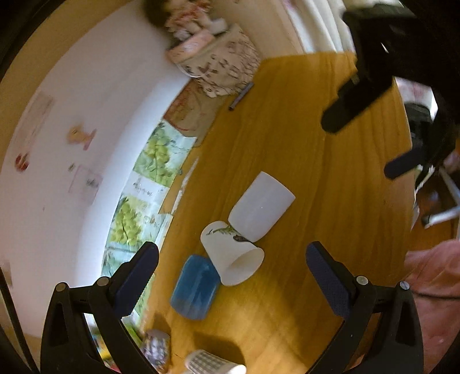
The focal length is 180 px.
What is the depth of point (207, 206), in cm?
35.3
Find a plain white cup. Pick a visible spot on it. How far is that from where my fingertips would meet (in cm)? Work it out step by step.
Where the fingertips would meet: pixel (229, 238), depth ≈ 13.1 cm
Plain white cup: pixel (267, 199), depth ≈ 23.4 cm
Forward = object depth - fingertip depth = 23.4 - 13.1 = 10.3 cm
Right of the fingertips ≈ 5.1 cm
Down from the fingertips ≈ -2.6 cm
Distance = sqrt(forward^2 + right^2 + down^2) = sqrt(10.3^2 + 5.1^2 + (-2.6)^2) = 11.8 cm
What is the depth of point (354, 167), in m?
0.23
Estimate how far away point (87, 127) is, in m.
0.27
